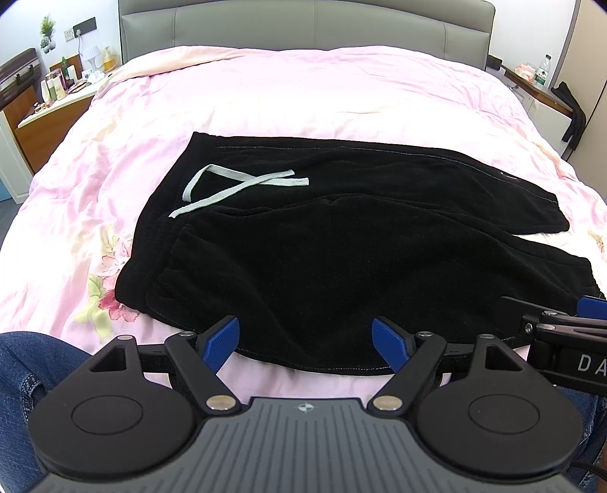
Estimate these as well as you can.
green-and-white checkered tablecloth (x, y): no green-and-white checkered tablecloth in this image
sensor-to-grey headboard located at (304, 26) distance: 940mm
pixel of the grey drawstring: (246, 182)
nearer to lens (point (148, 144) / point (319, 343)): point (319, 343)
pink floral bed cover position in the image: (265, 94)
